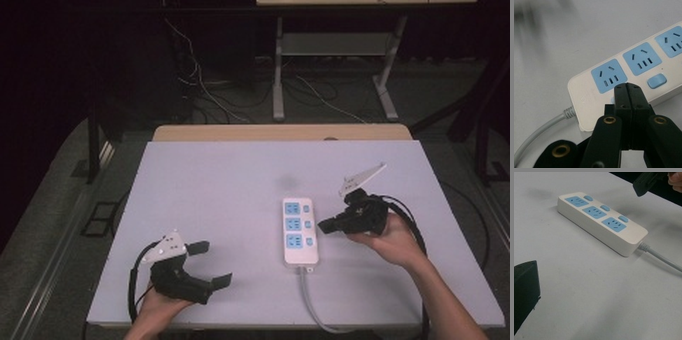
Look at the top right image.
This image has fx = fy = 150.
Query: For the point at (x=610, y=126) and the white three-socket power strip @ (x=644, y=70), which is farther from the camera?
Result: white three-socket power strip @ (x=644, y=70)
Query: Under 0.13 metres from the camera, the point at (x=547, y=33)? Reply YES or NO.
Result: NO
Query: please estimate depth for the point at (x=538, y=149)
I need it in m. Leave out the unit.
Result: 0.195
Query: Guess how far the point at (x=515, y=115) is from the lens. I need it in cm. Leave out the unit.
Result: 22.8
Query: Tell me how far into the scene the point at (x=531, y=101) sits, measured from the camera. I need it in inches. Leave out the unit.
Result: 9.0
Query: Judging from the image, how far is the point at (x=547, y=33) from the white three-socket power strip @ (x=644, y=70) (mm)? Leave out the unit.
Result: 201
